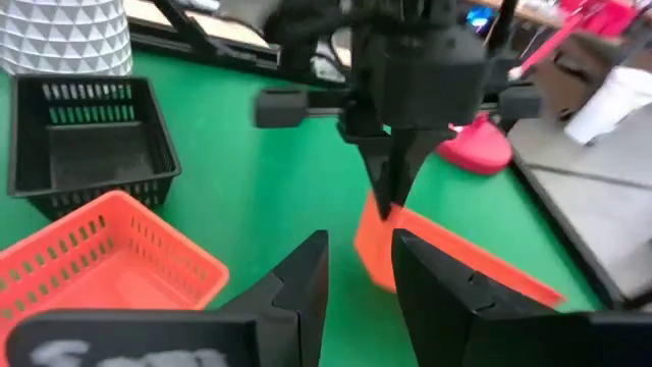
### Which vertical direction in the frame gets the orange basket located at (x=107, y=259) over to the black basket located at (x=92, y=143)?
up

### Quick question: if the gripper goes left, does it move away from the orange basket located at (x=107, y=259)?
no

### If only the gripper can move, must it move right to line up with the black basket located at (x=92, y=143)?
no

